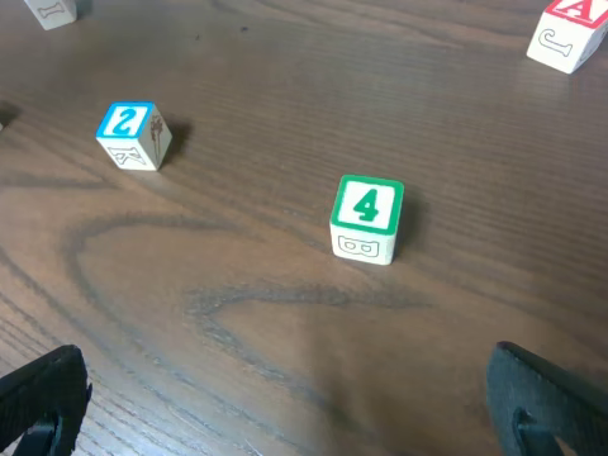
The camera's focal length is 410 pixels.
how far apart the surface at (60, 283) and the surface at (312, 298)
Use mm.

143 millimetres

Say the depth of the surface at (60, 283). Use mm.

223 millimetres

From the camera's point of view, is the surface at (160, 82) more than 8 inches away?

yes

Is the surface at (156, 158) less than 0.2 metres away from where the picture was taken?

no

